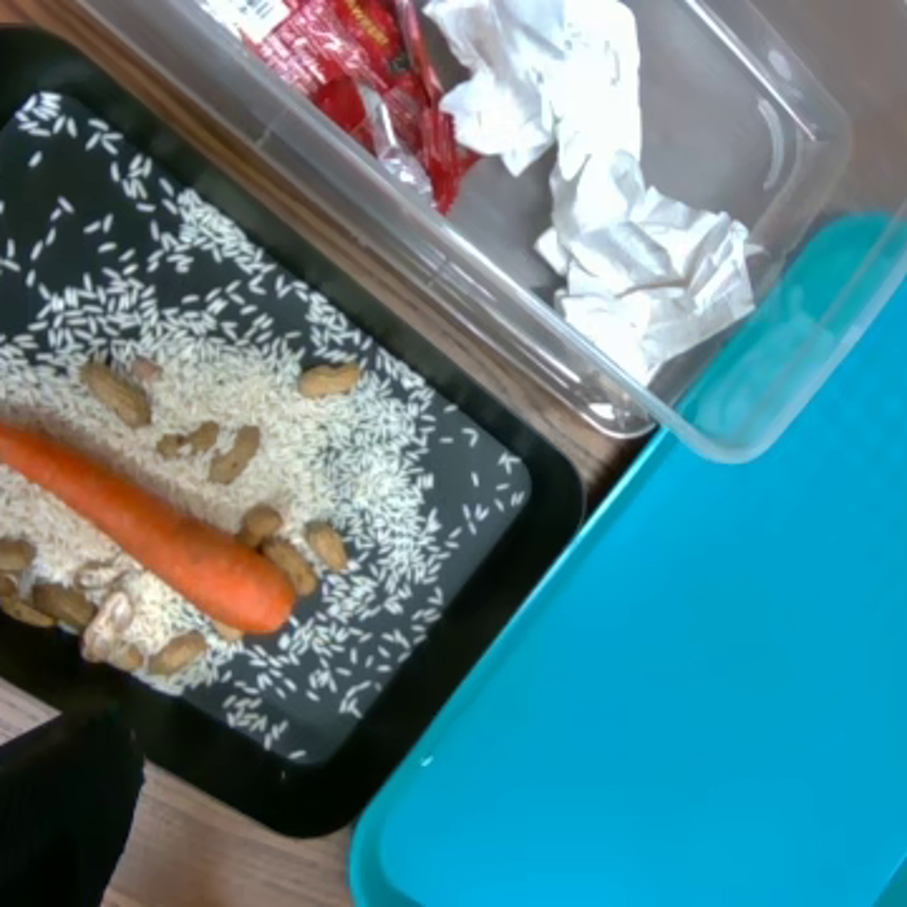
how far to strafe and how far to raise or lower to aim at the black tray @ x=8, y=64
left: 18.1 cm, then up: 7.1 cm
lateral delta fingertips to the carrot @ x=215, y=570
left: 11.8 cm
Work out how far the carrot @ x=215, y=570 is from the camera's viewpoint.
approximately 30.7 cm
